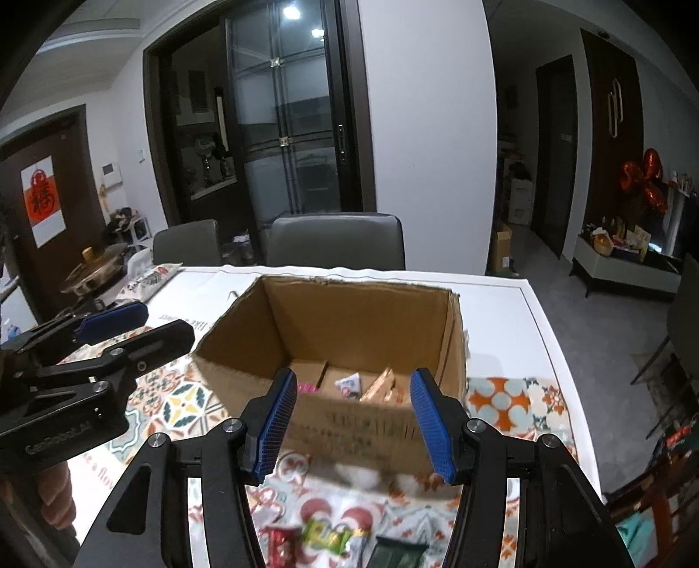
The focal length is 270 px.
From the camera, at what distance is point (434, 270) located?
1422 mm

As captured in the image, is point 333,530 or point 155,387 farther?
point 155,387

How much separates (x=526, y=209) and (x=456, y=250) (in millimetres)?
2302

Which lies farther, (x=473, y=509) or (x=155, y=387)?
(x=155, y=387)

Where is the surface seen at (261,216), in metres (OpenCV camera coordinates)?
(-0.588, -0.540, 1.597)

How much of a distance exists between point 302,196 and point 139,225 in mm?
1425

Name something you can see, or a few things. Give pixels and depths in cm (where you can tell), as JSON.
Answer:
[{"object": "shiny orange bag", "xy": [385, 389], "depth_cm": 30.4}, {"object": "dark green pack", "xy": [400, 555]}]

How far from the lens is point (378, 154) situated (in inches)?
44.74

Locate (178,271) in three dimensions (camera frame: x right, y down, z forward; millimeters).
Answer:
(-581, -97, 757)

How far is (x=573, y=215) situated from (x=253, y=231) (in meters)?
2.691

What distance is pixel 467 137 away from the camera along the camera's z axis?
3.236 ft

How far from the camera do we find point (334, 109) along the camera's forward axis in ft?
3.638

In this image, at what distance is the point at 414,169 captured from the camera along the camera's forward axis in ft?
3.739

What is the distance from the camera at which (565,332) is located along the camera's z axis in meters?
1.315

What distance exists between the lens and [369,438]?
19.5cm

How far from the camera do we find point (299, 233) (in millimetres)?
693

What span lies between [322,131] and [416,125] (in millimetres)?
497

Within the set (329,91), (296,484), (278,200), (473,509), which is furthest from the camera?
(278,200)
